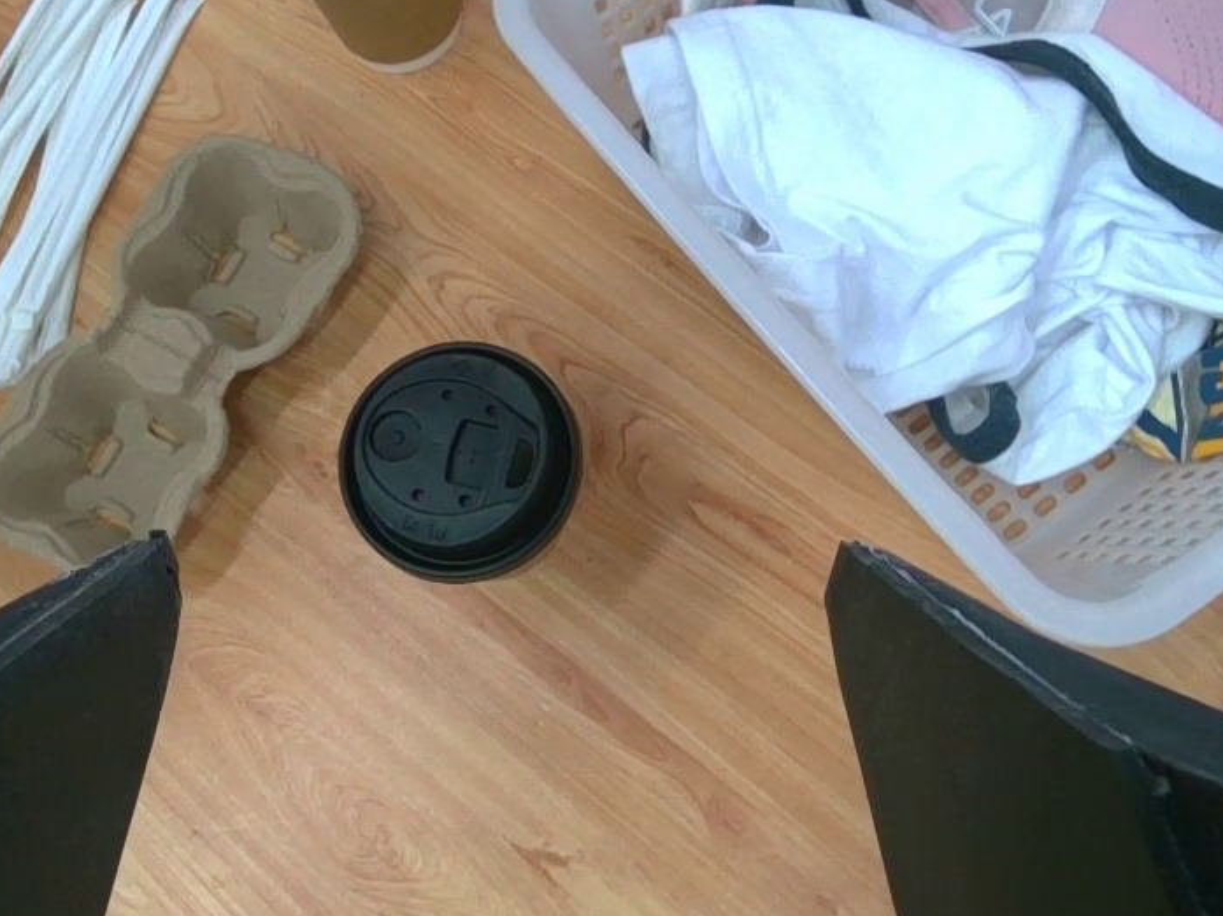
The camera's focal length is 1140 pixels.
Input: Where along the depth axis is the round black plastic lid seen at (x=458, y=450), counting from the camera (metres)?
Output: 0.405 m
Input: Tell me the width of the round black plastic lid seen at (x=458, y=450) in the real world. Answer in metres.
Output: 0.084 m
